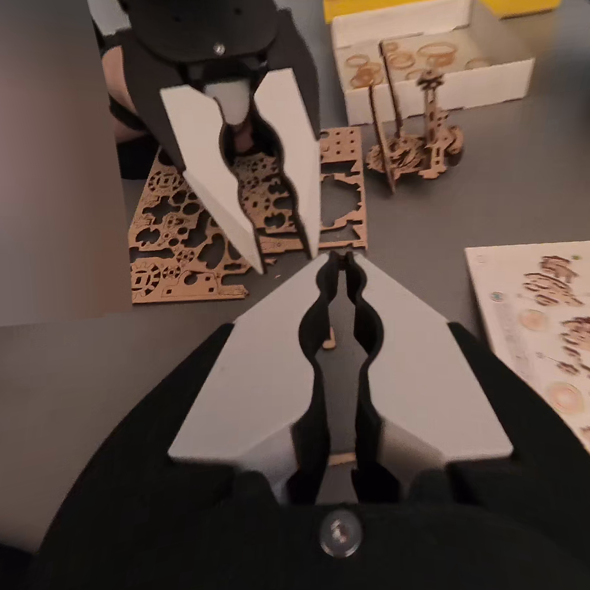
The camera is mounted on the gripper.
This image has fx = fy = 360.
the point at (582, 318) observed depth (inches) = 6.7
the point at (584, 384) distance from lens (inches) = 5.9
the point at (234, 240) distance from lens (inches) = 7.8
